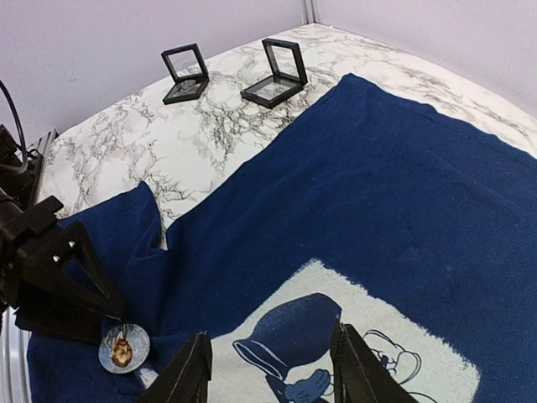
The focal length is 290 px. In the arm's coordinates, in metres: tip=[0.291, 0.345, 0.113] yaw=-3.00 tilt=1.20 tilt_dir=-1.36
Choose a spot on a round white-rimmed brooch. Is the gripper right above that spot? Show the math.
Round white-rimmed brooch: at (123, 350)
Spot straight below the gripper: (289, 378)
Offset right in the picture ~ -0.118 m
Offset up in the picture ~ 0.013 m
Picture right, in the arm's axes = (cos(yaw), sin(yaw)) = (cos(-3.00), sin(-3.00)) = (-0.990, -0.141)
Picture up, in the arm's axes = (-sin(yaw), cos(yaw)) = (0.141, -0.990)
Move = offset right * picture right + offset up * picture up = -0.118 * (-0.990, -0.141) + 0.013 * (0.141, -0.990) = (0.119, 0.004) m
New position = tip + move = (0.291, 0.345) + (0.119, 0.004) = (0.410, 0.349) m
Length of the move = sqrt(0.119**2 + 0.004**2) = 0.119 m
Lined up (within 0.02 m)? 0.119 >= 0.02, so no
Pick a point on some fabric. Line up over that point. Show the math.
Fabric: at (383, 217)
Spot straight below the gripper: (289, 378)
Offset right in the picture ~ 0.089 m
Offset up in the picture ~ 0.121 m
Picture right, in the arm's axes = (cos(yaw), sin(yaw)) = (cos(-3.00), sin(-3.00)) = (-0.990, -0.141)
Picture up, in the arm's axes = (-sin(yaw), cos(yaw)) = (0.141, -0.990)
Move = offset right * picture right + offset up * picture up = 0.089 * (-0.990, -0.141) + 0.121 * (0.141, -0.990) = (-0.071, -0.132) m
New position = tip + move = (0.291, 0.345) + (-0.071, -0.132) = (0.220, 0.213) m
Length of the move = sqrt((-0.071)**2 + (-0.132)**2) = 0.150 m
Lined up before moving (within 0.02 m)? 0.150 >= 0.02, so no
